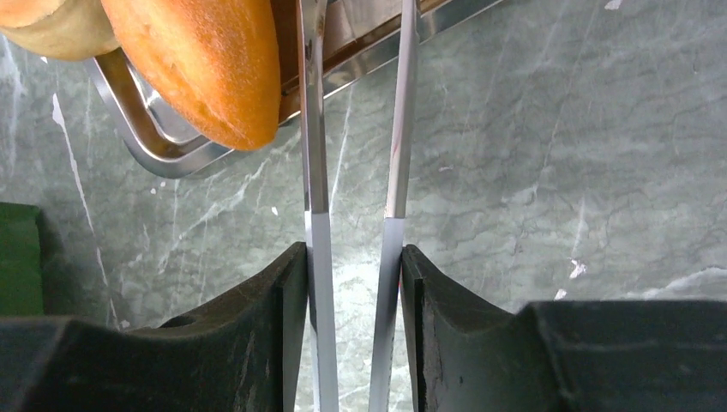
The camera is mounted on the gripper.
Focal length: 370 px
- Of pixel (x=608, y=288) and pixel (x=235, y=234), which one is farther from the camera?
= pixel (x=235, y=234)
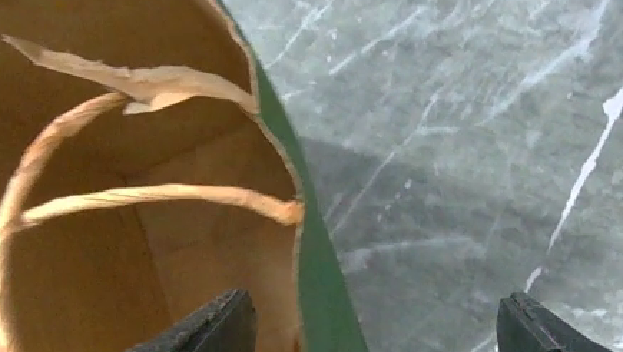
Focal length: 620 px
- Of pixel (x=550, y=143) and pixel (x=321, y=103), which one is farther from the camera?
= pixel (x=321, y=103)
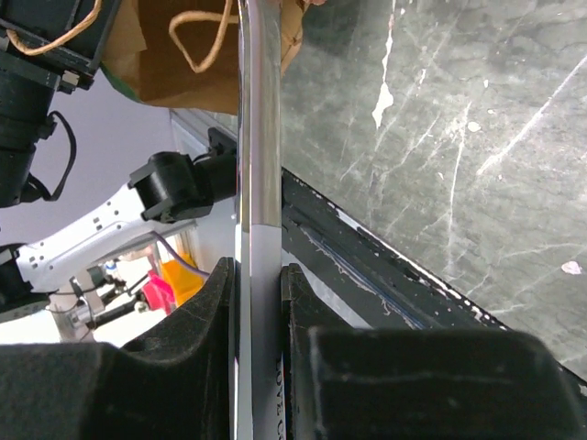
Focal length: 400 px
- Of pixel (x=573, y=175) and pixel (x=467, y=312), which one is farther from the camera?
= pixel (x=467, y=312)
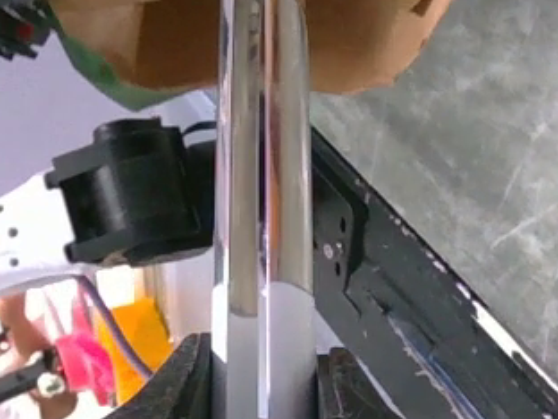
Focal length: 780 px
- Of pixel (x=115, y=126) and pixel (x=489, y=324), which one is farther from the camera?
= pixel (x=115, y=126)
